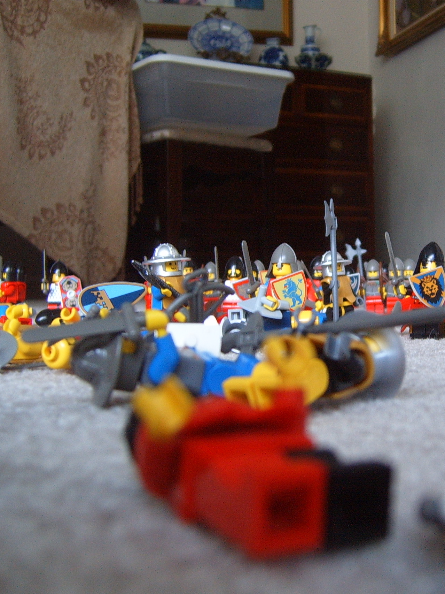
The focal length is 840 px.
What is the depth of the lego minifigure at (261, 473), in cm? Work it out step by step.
Edge pixels: (145, 487), (388, 465)
Actual size ~ 3.0 cm
Apparent size = sqrt((388 - 145)**2 + (487 - 465)**2) = 244 px
Distance = focal length * actual size / apparent size = 840 * 3.0 / 244 = 10.3 cm
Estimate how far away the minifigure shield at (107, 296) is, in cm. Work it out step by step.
Edge pixels: (77, 301), (144, 290)
Actual size ~ 2.7 cm
Apparent size = sqrt((144 - 77)**2 + (301 - 290)**2) = 68 px
Distance = focal length * actual size / apparent size = 840 * 2.7 / 68 = 33.4 cm
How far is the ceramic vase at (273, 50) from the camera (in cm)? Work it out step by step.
Edge pixels: (258, 61), (289, 61)
Actual size ~ 11.9 cm
Apparent size = 289 - 258 = 31 px
Distance = focal length * actual size / apparent size = 840 * 11.9 / 31 = 322.5 cm
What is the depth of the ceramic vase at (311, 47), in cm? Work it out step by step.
Edge pixels: (313, 24), (313, 68)
Actual size ~ 17.7 cm
Apparent size = 68 - 24 = 44 px
Distance = focal length * actual size / apparent size = 840 * 17.7 / 44 = 337.9 cm
